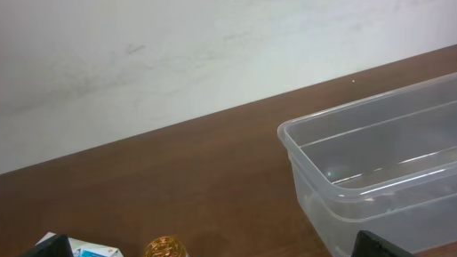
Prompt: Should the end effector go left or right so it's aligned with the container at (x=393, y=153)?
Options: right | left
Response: right

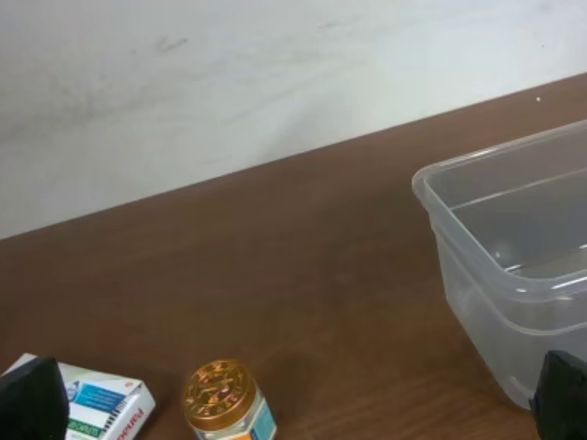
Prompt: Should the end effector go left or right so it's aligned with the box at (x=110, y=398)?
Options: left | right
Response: left

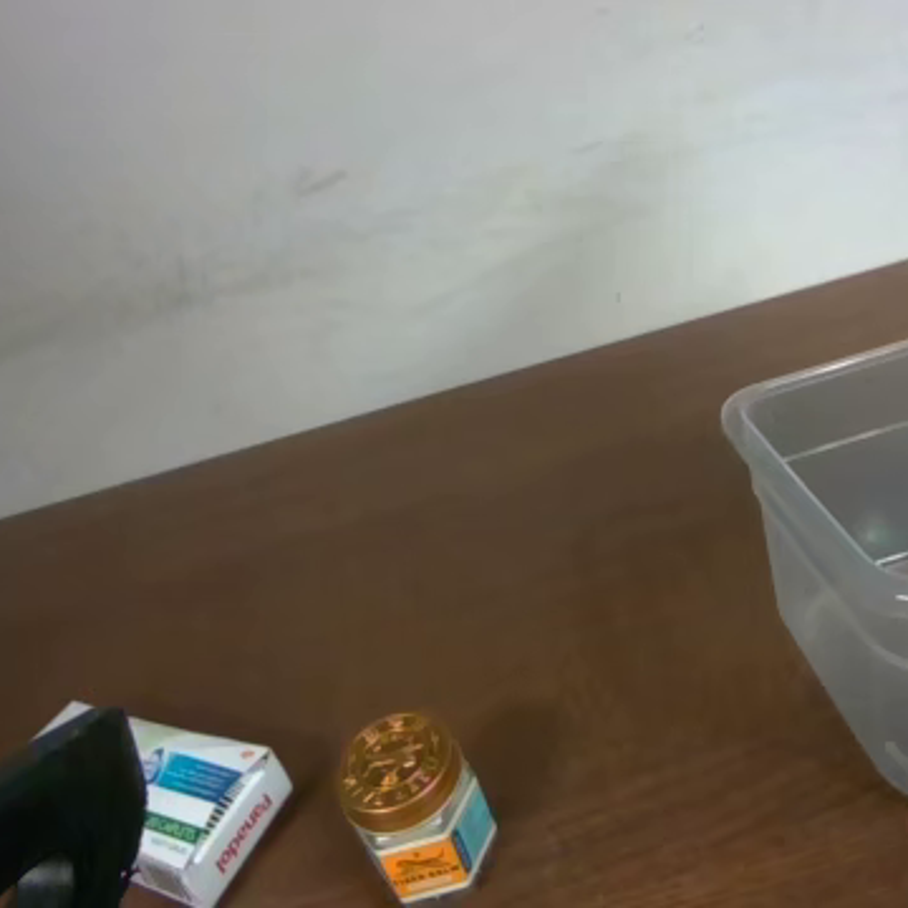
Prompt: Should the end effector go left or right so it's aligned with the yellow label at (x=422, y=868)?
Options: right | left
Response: left

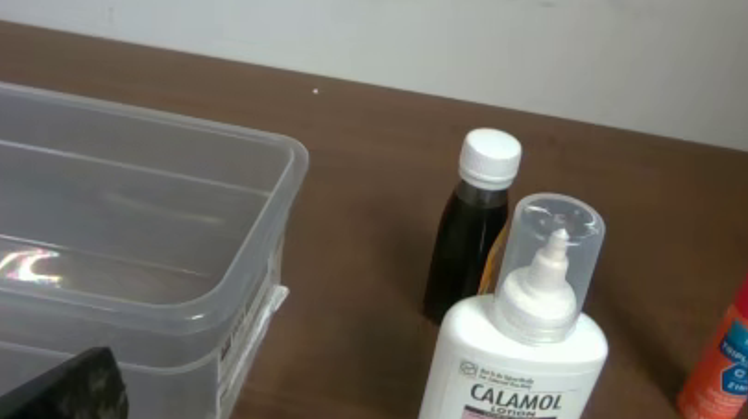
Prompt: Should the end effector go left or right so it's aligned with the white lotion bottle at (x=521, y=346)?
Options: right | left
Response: right

